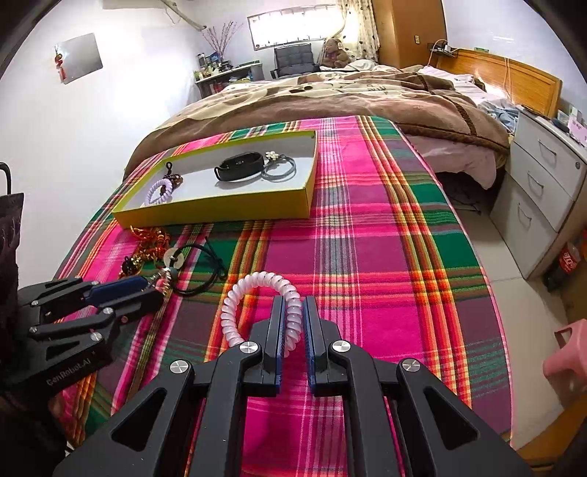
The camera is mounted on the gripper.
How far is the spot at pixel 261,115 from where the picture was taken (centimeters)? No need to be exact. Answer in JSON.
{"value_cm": 72}
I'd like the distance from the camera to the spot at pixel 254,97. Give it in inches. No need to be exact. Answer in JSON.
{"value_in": 36}
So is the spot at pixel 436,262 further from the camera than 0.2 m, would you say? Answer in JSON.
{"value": false}
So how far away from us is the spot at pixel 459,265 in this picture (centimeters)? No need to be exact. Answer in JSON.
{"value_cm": 14}
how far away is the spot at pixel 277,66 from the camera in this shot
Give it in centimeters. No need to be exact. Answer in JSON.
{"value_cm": 208}
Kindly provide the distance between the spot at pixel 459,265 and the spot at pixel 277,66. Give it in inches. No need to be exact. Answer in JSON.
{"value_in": 116}
